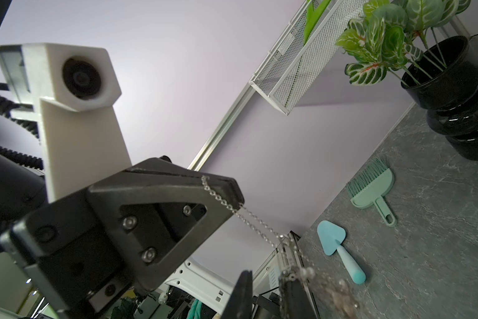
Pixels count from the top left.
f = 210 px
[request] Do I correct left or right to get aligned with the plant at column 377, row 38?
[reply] Right.
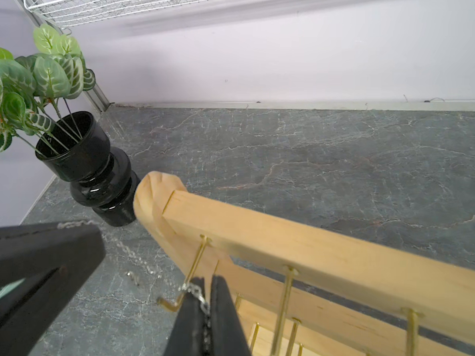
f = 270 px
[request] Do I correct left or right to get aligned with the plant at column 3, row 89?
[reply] Left.
